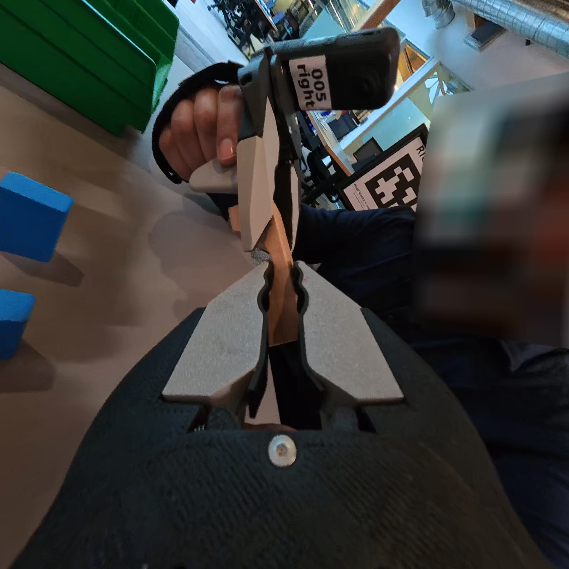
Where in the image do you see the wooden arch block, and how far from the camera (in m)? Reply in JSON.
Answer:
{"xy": [281, 295], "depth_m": 0.139}

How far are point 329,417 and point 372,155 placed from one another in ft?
11.210

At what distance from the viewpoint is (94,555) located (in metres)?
0.038

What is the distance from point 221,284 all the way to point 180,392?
244 mm

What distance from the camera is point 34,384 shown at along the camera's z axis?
146mm

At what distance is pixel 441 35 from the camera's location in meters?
3.681

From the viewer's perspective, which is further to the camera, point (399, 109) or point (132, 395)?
point (399, 109)

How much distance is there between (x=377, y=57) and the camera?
161 mm

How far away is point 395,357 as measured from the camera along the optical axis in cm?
7.5

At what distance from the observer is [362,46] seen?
161 mm

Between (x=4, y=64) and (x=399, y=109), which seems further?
(x=399, y=109)

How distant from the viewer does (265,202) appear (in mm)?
136

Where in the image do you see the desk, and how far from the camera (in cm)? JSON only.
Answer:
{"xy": [108, 277], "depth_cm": 20.7}

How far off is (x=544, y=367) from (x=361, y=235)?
0.322 meters

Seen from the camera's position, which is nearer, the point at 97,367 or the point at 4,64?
the point at 97,367

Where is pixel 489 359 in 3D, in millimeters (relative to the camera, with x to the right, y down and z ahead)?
(281, 103, 327)

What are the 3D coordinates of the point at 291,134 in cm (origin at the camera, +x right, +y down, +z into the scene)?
(0.5, -11.8, 18.8)

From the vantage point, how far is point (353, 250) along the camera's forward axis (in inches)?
18.96

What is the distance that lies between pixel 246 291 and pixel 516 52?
503.3cm
